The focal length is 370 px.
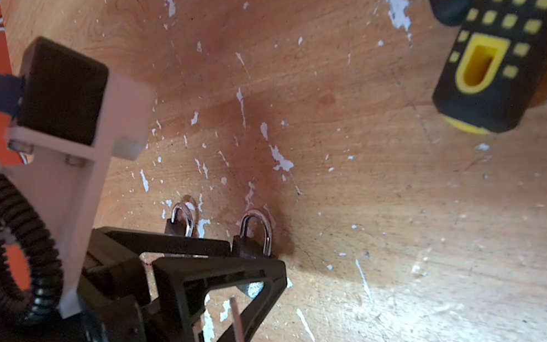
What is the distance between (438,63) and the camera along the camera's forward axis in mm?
147

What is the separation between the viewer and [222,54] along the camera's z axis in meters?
0.240

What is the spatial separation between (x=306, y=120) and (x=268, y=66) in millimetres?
39

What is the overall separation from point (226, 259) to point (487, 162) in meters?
0.112

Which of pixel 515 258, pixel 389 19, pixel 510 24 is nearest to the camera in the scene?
pixel 510 24

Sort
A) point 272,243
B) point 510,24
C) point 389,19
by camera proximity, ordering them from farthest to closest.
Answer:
point 272,243, point 389,19, point 510,24

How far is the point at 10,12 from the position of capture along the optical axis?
24.19 inches

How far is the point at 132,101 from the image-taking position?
0.148m

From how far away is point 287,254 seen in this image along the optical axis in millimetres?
214

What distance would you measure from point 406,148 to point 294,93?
67 millimetres

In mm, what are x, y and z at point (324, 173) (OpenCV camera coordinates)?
(25, 2, 189)

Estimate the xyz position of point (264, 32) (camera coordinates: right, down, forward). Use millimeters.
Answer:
(-6, -70, 211)

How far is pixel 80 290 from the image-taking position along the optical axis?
137 millimetres

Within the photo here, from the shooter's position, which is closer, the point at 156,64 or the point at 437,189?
the point at 437,189

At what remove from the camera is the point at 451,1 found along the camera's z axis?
128mm

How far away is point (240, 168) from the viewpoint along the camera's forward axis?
23.7cm

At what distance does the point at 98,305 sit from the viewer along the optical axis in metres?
0.126

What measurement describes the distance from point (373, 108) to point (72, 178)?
0.127m

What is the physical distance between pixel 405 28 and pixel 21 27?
2.086 ft

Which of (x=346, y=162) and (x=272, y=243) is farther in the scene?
(x=272, y=243)

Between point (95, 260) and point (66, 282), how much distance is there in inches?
0.86

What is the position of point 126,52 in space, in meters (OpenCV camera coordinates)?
(-0.131, -0.097, 0.334)

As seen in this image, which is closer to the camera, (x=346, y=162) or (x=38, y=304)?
(x=38, y=304)
